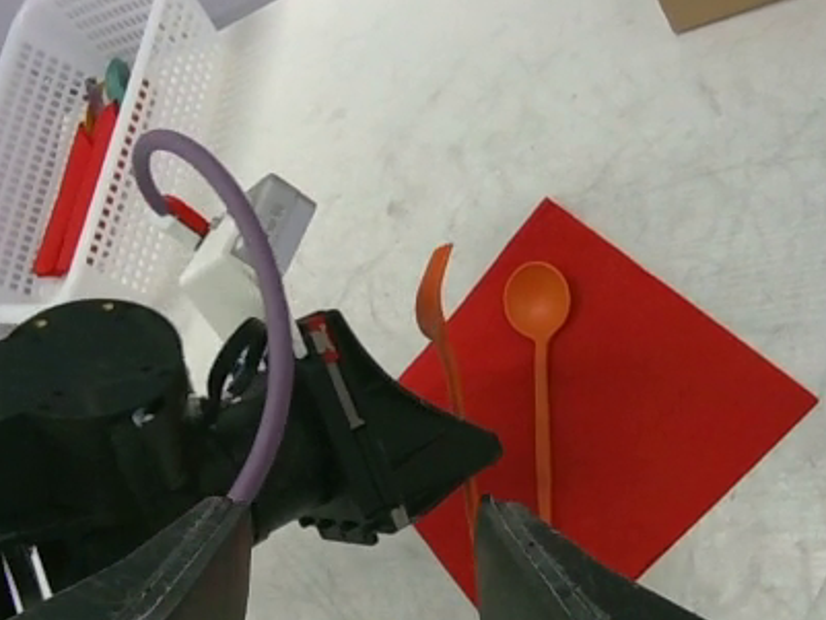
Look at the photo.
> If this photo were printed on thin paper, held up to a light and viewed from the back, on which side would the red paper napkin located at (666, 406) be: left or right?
left
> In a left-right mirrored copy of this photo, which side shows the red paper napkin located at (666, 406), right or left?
left
